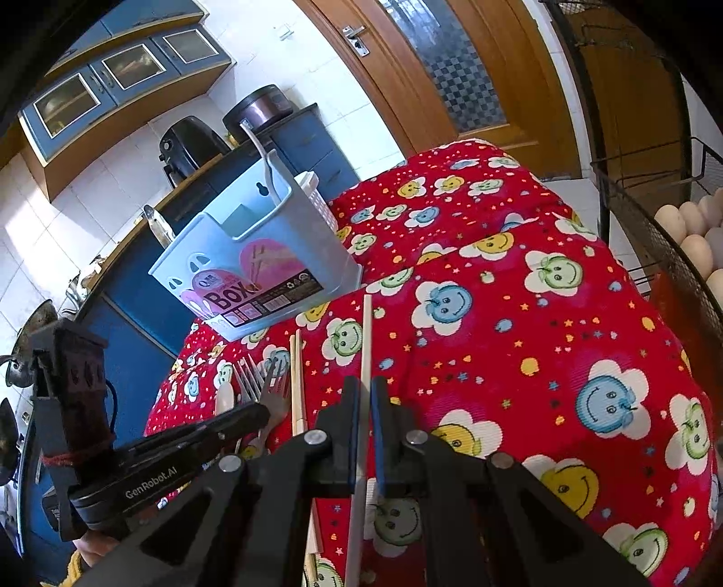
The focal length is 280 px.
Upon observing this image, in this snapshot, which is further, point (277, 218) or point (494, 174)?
point (494, 174)

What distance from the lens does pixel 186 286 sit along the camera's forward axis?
9.36 inches

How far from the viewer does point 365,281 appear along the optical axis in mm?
256

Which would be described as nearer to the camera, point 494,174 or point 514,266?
point 514,266

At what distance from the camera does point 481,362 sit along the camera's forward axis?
0.130m

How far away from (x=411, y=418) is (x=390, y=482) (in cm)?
3.0

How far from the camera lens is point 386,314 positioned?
18.5 cm

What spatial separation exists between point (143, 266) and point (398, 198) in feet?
2.133

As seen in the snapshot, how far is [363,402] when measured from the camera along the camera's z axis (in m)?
0.117

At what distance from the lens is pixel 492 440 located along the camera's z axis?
101 mm

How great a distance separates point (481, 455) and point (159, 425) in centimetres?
39.9

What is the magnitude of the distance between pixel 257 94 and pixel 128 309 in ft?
3.360

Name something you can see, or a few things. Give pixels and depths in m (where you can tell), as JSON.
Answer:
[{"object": "wooden door", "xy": [434, 67]}, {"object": "box", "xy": [257, 270], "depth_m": 0.214}, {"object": "white chopstick", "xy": [366, 342]}, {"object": "red smiley-flower cloth", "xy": [542, 316], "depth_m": 0.125}]

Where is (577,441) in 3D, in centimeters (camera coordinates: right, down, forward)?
(8.5, 5.1, 7.6)

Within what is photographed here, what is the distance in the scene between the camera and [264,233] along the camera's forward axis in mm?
190

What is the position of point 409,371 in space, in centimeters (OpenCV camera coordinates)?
(2.7, 3.3, 15.4)

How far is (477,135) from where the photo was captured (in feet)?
3.295

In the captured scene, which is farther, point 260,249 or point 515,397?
point 260,249
